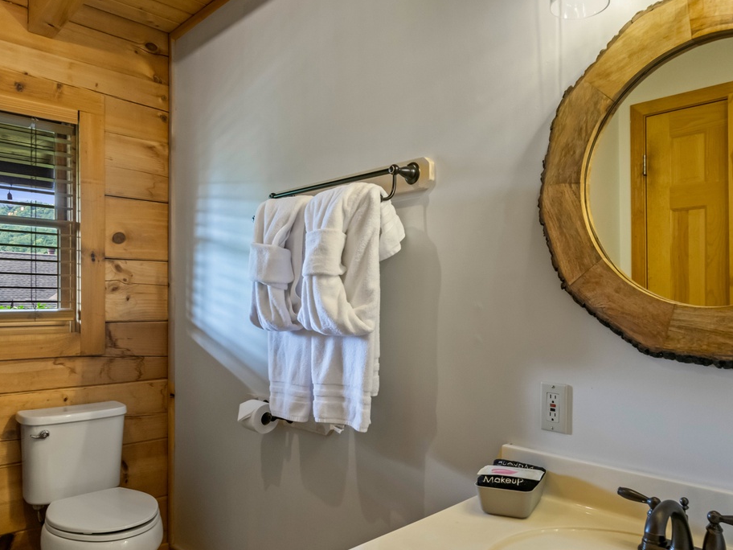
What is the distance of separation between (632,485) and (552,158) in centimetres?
71

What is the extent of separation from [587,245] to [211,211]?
1.74 metres

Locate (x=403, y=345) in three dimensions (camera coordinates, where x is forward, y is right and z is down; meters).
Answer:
(1.63, 0.11, 0.21)

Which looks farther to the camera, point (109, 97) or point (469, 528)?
point (109, 97)

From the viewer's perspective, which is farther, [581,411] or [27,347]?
[27,347]

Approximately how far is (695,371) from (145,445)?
2389mm

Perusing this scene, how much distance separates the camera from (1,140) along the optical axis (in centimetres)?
248

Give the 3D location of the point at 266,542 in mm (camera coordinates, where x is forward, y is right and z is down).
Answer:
(2080, -361, 989)

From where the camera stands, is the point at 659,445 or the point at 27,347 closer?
the point at 659,445

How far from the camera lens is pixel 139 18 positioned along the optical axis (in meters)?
2.77

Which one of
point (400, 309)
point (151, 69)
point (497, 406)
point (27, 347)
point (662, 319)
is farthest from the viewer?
point (151, 69)

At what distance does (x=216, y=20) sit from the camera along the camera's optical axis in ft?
8.49

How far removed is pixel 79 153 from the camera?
2.61m

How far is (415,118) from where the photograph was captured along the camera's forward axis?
165 centimetres

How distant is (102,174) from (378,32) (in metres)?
1.46

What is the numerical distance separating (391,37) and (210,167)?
110 cm

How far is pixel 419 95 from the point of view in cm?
164

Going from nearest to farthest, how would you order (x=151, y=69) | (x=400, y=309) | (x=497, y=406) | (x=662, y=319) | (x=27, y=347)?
(x=662, y=319) < (x=497, y=406) < (x=400, y=309) < (x=27, y=347) < (x=151, y=69)

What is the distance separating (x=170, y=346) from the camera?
276cm

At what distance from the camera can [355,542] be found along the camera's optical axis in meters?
1.71

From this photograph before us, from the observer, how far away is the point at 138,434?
2.65 metres

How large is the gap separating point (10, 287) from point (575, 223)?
220cm

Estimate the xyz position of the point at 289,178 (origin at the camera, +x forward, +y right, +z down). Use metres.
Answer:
(2.09, -0.25, -0.33)
